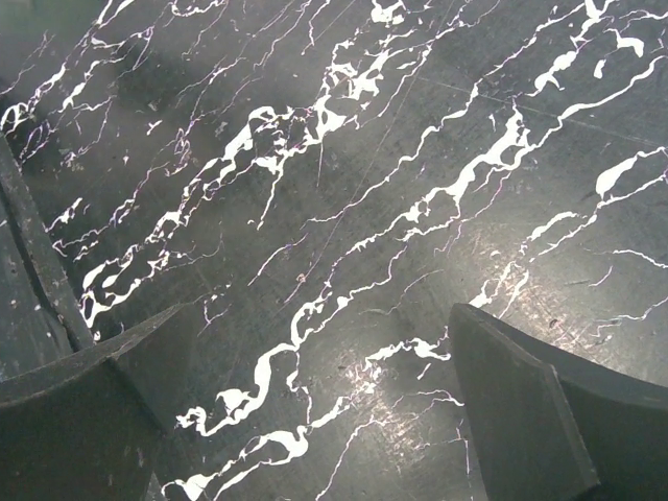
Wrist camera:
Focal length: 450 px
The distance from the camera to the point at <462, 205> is 270 mm.
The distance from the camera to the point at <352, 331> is 277 mm.
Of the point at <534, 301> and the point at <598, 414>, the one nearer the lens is the point at <598, 414>.
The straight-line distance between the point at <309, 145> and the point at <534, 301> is 173 mm.
